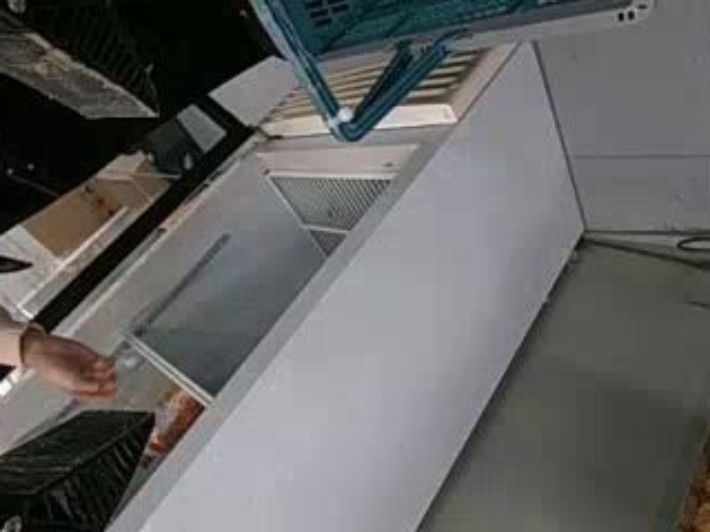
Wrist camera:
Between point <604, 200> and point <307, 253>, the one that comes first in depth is point <604, 200>.
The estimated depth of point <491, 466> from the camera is 82.6 cm.
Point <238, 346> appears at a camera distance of 110.5 cm.
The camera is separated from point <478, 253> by 78.5 cm.
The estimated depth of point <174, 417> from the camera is 72.8 cm.
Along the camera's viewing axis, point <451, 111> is 69.9 cm out.
